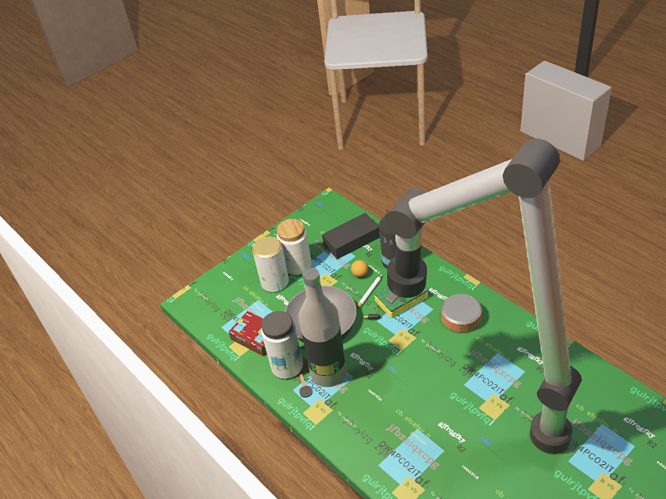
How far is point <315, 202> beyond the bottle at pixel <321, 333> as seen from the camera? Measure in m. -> 0.53
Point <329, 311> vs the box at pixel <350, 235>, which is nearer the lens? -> point <329, 311>
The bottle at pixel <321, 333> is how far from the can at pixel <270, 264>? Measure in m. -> 0.30
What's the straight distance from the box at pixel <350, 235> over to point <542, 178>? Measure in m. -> 0.84
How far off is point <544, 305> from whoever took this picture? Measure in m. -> 1.17
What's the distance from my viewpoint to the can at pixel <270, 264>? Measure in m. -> 1.68
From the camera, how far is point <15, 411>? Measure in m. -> 2.70
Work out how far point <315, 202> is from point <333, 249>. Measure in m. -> 0.21
